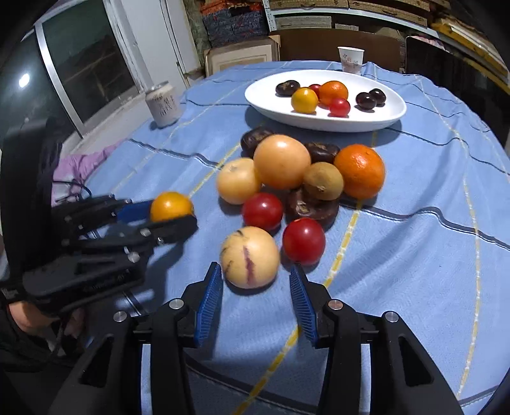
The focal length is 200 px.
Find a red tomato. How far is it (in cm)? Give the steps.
Position in the image: (303, 235)
Endpoints: (303, 218), (303, 265)
Apparent size = 265 - 218 = 47 px
Physical size ≈ 3.0 cm
Depth = focal length · physical size / apparent size = 200 · 3.0 / 47 = 12.8 cm
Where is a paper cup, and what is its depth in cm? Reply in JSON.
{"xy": [349, 64], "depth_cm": 34.9}
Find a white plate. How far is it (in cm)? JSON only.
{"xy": [261, 95], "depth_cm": 28.5}
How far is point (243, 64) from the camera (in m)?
1.12
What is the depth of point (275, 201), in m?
0.14
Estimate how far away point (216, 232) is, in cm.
16.4
